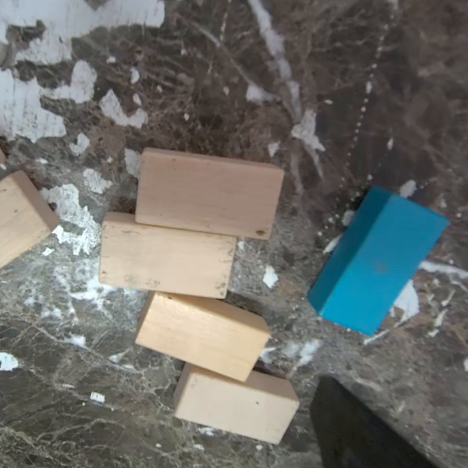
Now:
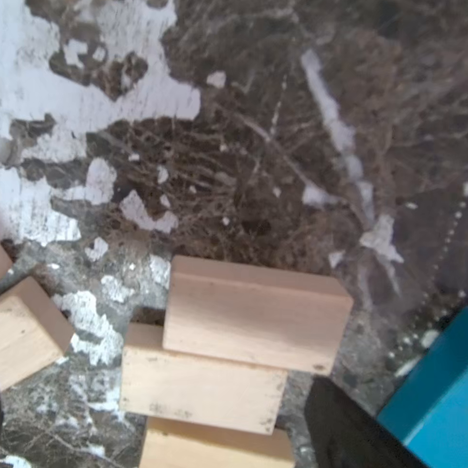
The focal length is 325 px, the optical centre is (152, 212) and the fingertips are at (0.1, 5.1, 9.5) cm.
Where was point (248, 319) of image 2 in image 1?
[204, 190]
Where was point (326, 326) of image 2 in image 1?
[265, 195]
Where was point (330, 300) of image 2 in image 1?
[268, 172]
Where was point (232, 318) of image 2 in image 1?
[191, 191]
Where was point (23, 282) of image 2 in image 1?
[15, 173]
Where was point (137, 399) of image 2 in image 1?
[113, 271]
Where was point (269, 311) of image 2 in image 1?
[221, 183]
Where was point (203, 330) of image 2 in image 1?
[168, 202]
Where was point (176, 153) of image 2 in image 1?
[146, 57]
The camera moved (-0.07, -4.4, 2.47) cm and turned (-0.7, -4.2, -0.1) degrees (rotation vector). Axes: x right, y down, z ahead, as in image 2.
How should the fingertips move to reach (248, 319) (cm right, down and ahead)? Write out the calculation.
Same point in image 1: (204, 190)
Lens distortion: small
Without the rotation = (204, 190) rotated by (0.7, 4.2, 0.1) degrees = (229, 186)
Parallax in y = 186 - 319 = -133 px
Pixels from centre = 186 - 212 = -26 px
Depth = (focal length * move down - pixels from centre * move ahead) / parallax = (325 * (-4.4) - (-26) * 2.47) / (-133) = (-1430 - (-64.22)) / (-133) = -1365.78 / (-133) = 10.3 cm
Right of the camera ≈ 3.0 cm
Down from the camera ≈ 3.1 cm
Offset = (right, down, depth) - fingertips = (3.0, 3.1, 10.3) - (0.1, 5.1, 9.5) = (2.9, -2.0, 0.8) cm
Is that point where the fingertips would close? no
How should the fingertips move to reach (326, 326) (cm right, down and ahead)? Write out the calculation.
Same point in image 1: (265, 195)
Lens distortion: small
Without the rotation = (265, 195) rotated by (0.7, 4.2, 0.1) degrees = (293, 191)
Parallax in y = 191 - 326 = -135 px
Pixels from centre = 191 - 212 = -21 px
Depth = (focal length * move down - pixels from centre * move ahead) / parallax = (325 * (-4.4) - (-21) * 2.47) / (-135) = (-1430 - (-51.87)) / (-135) = -1378.13 / (-135) = 10.2 cm
Right of the camera ≈ 5.5 cm
Down from the camera ≈ 3.3 cm
Offset = (right, down, depth) - fingertips = (5.5, 3.3, 10.2) - (0.1, 5.1, 9.5) = (5.4, -1.8, 0.7) cm
Is that point where the fingertips would close? no
